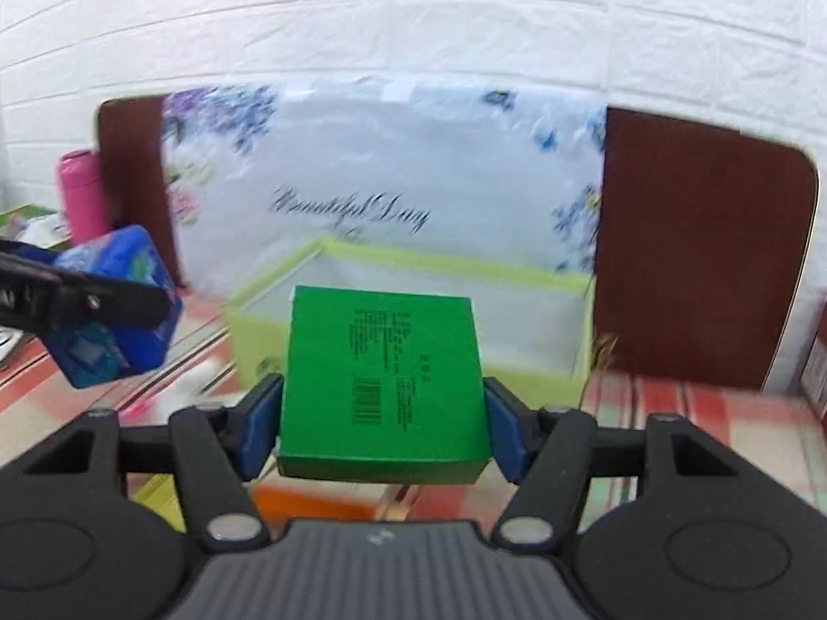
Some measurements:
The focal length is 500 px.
I need to know which of the pink bottle and the plain green box at (383, 378) is farther from the camera.
=> pink bottle
Estimate the plain green box at (383, 378)'s real width, not how big it looks in the image. (Unit: centimetres) Number only.
=> 5.3
